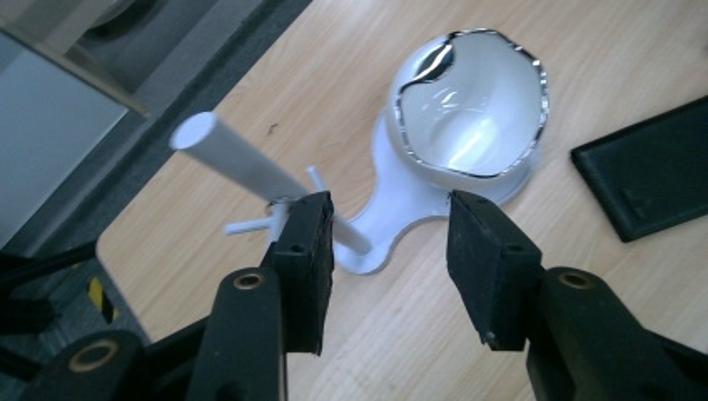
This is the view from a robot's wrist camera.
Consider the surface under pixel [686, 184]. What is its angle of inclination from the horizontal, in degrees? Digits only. 4
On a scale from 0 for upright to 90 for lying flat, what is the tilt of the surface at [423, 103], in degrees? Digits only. 5
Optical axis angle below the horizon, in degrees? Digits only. 66
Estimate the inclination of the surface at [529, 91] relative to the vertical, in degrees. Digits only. 12
